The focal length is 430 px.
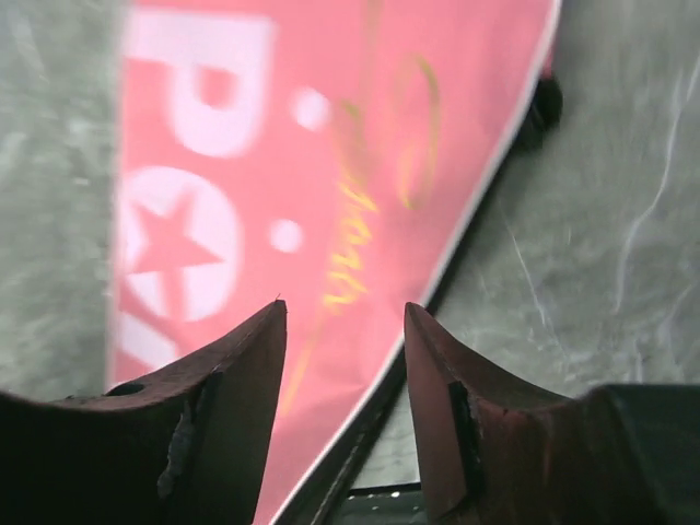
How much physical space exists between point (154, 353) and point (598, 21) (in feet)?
1.01

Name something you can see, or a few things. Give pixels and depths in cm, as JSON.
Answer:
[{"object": "pink cloth", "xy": [329, 197], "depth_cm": 22.2}]

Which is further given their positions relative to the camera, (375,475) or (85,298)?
(85,298)

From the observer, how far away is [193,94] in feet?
0.78

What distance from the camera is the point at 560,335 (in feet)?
0.73

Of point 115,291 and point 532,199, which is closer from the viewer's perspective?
point 532,199

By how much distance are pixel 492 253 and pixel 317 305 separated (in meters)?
0.10

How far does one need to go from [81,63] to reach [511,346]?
345 mm

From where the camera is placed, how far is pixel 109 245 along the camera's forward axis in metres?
0.32

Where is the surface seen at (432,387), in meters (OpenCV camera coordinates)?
(0.016, 0.027, 0.090)

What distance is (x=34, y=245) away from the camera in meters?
0.34

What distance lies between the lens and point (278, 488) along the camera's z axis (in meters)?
0.26

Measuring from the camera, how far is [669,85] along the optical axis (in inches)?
7.65

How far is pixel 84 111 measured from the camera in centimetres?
30.8

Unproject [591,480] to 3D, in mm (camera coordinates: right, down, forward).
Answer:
(19, 18, 36)

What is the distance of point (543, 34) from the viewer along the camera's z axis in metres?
0.18

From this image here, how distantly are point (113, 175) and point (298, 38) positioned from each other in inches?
7.01

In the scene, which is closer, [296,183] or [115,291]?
[296,183]
